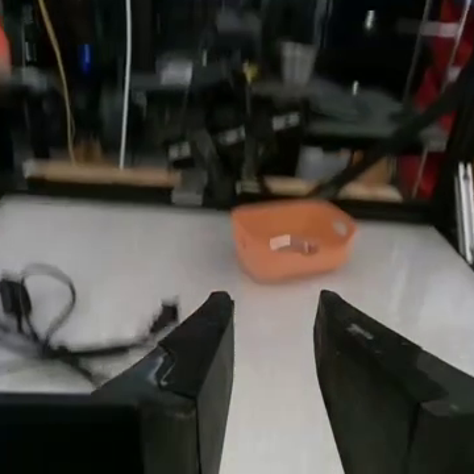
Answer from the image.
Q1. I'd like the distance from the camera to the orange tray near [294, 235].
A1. 605 mm

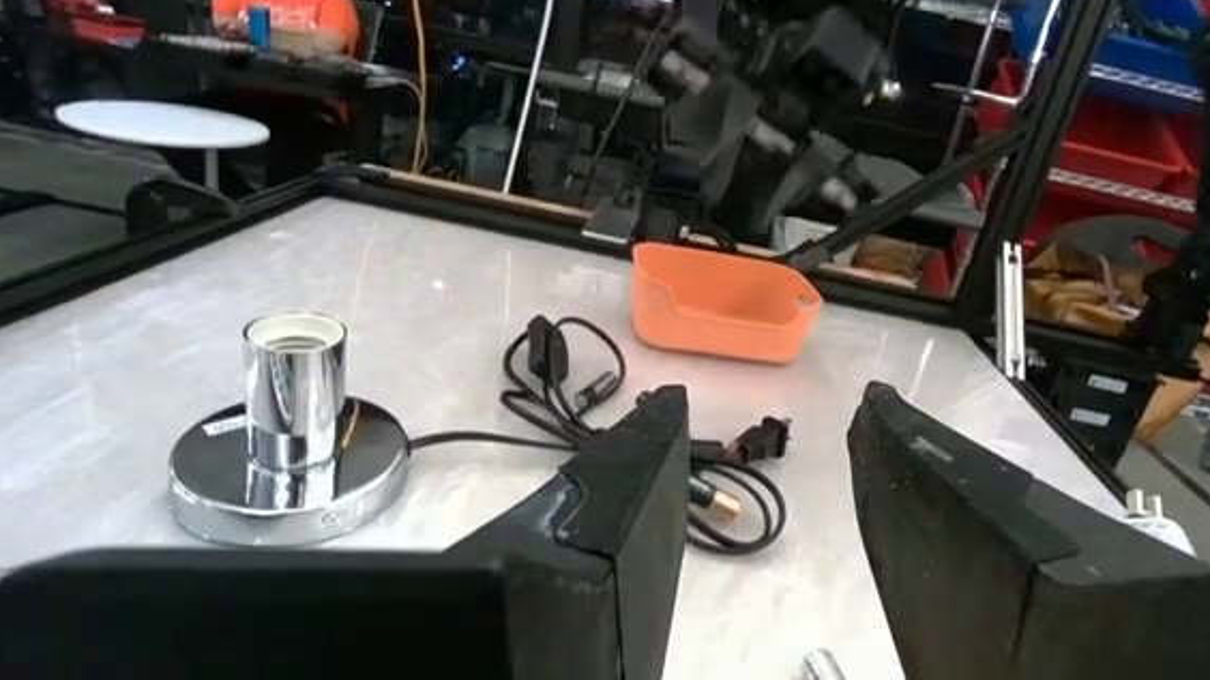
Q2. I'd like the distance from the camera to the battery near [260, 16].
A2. 2135 mm

